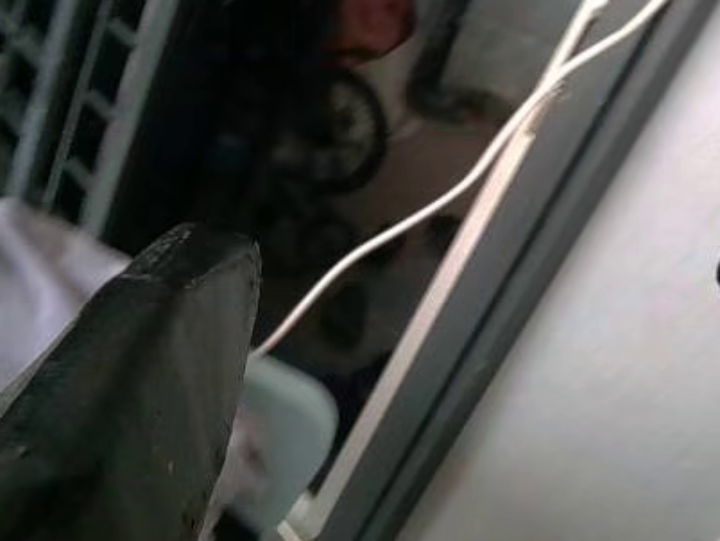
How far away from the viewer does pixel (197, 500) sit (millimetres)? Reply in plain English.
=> The camera sees pixel (197, 500) at a depth of 85 millimetres.
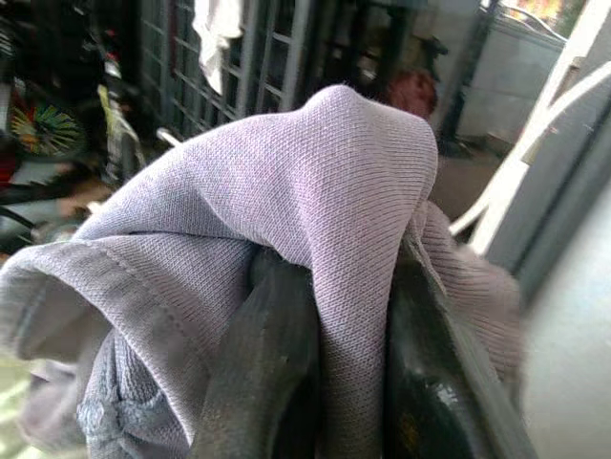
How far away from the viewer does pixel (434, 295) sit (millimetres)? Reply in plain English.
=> The camera sees pixel (434, 295) at a depth of 64 millimetres.
